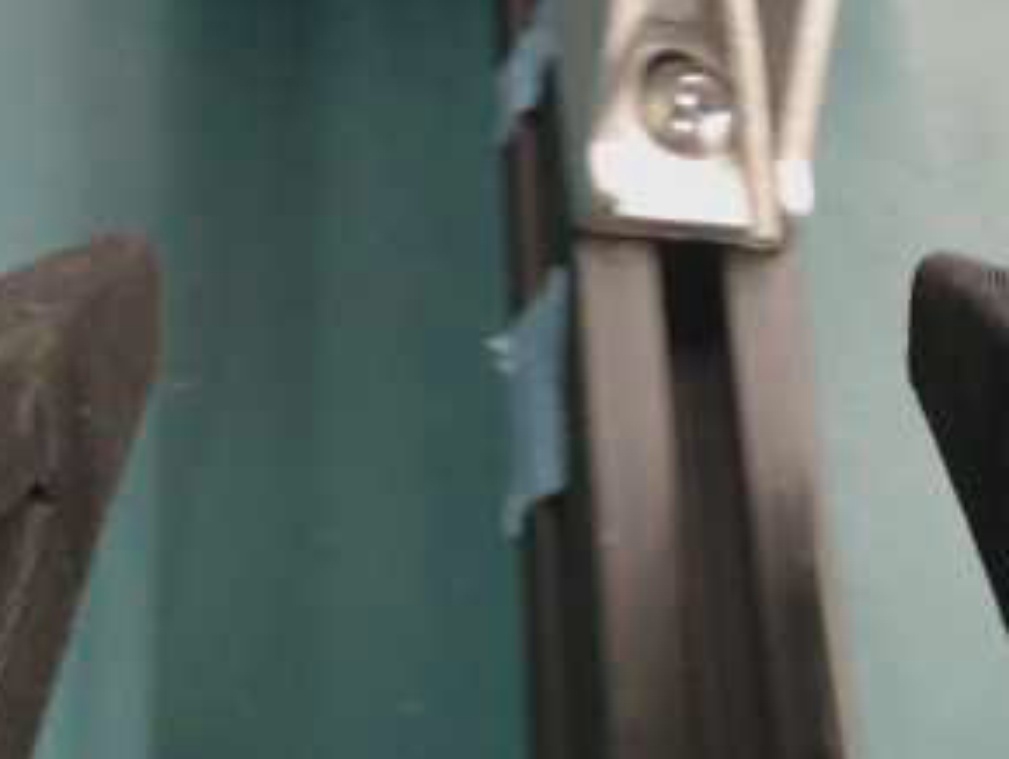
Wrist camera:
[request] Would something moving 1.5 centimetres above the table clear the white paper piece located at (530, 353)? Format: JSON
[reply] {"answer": false}
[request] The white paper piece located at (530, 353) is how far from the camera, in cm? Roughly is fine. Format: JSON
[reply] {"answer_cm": 19}
